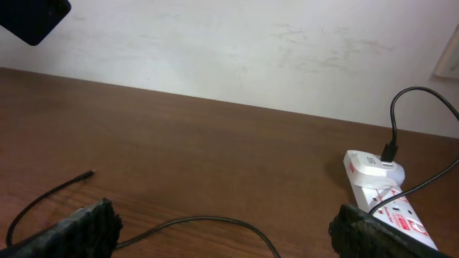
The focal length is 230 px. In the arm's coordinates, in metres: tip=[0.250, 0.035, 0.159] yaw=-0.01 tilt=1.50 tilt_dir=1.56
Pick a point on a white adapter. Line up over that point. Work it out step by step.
White adapter: at (376, 178)
Going straight down, the gripper lands: below the picture
Offset right in the picture ~ 0.217 m
Offset up in the picture ~ 0.186 m
Picture right, in the arm's axes = (cos(yaw), sin(yaw)) = (cos(-0.01), sin(-0.01)) = (1.000, -0.010)
Picture up, in the arm's axes = (-sin(yaw), cos(yaw)) = (0.010, 1.000)
Move = offset right * picture right + offset up * picture up = 0.217 * (1.000, -0.010) + 0.186 * (0.010, 1.000) = (0.219, 0.184) m
Goal = tip + move = (0.250, 0.035) + (0.219, 0.184) = (0.469, 0.219) m
Distance to move = sqrt(0.219**2 + 0.184**2) = 0.286 m
Already lined up (within 0.02 m)? 0.286 >= 0.02, so no
